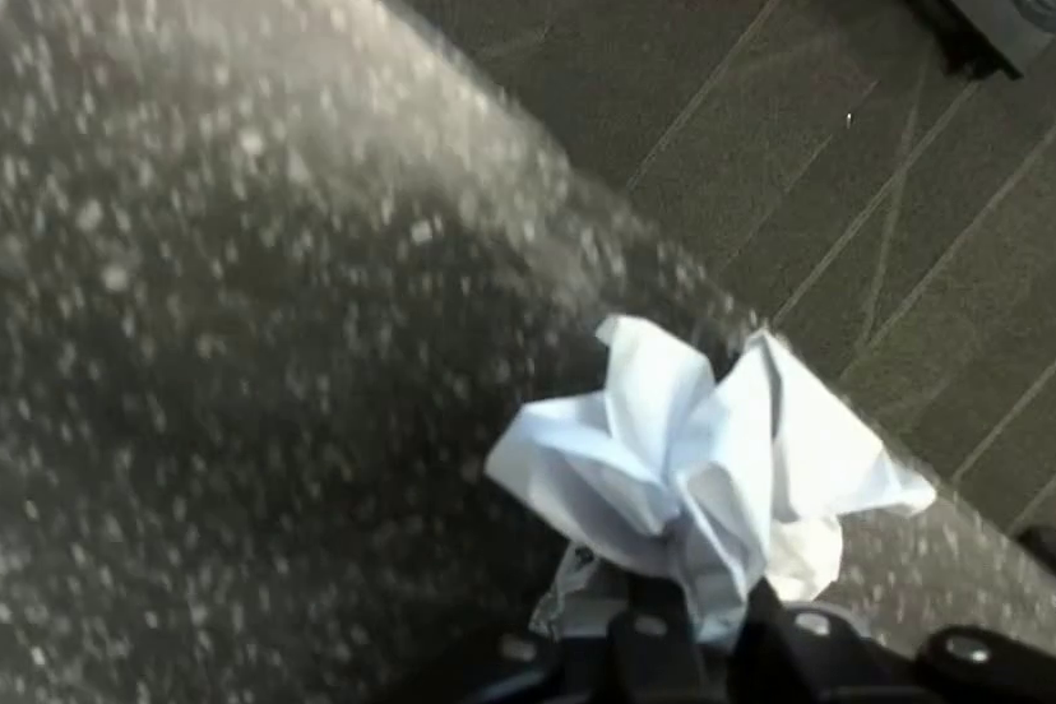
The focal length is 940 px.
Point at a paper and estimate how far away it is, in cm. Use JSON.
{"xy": [693, 473], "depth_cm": 14.0}
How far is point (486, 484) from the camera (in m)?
0.175
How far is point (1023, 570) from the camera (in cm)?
19.2
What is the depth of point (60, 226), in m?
0.158
